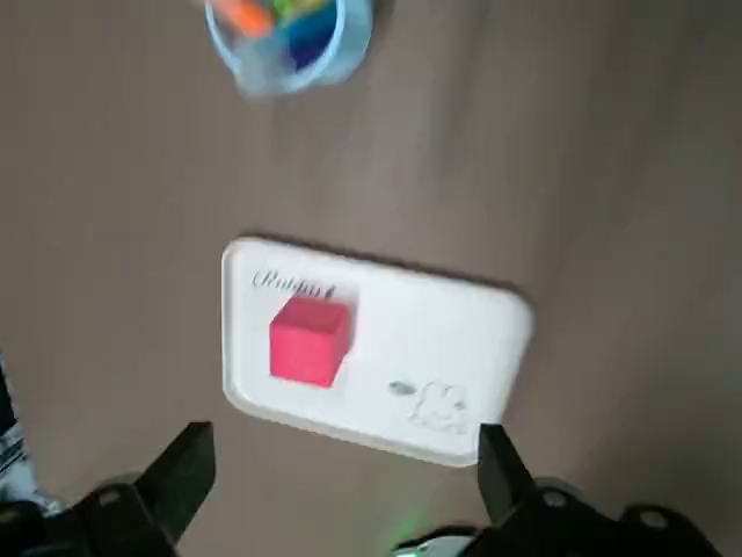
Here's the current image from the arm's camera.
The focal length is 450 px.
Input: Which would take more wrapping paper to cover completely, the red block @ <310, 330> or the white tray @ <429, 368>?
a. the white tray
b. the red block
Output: a
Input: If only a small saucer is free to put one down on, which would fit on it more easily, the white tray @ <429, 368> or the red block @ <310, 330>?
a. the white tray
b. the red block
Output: b
